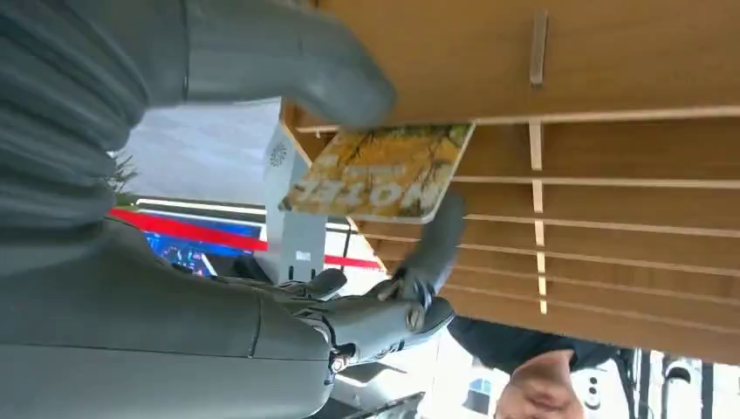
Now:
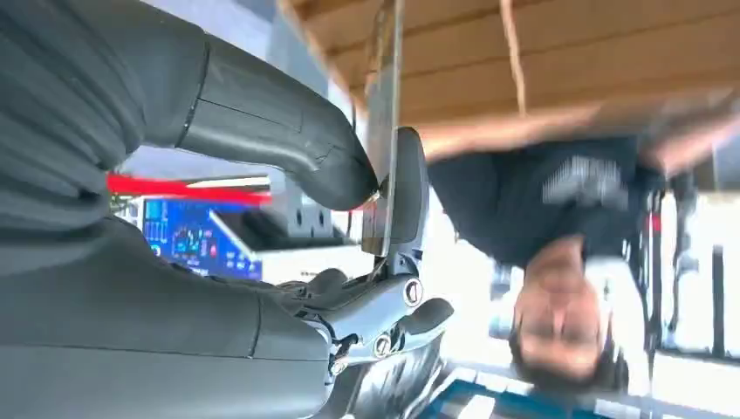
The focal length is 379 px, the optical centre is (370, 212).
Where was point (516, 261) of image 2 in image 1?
[502, 363]
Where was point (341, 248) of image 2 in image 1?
hidden
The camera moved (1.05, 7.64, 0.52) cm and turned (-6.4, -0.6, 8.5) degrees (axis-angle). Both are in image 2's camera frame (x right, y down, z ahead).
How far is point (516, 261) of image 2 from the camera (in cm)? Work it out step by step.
Match in image 1: (502, 363)
Lens distortion: small
Without the rotation = (502, 363) rotated by (6.4, 0.6, -8.5) degrees = (519, 296)
Disparity in y = 296 - 261 = 35 px
Pixels from centre = 296 - 212 = 84 px
Depth = (focal length * move down - pixels from centre * move ahead) / disparity = (379 * 7.64 - 84 * 0.52) / 35 = (2895.56 - 43.68) / 35 = 2851.88 / 35 = 81.5 cm
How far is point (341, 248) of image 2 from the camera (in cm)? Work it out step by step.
Match in image 1: hidden, so can't triangulate
Estimated depth ≈ 145.2 cm
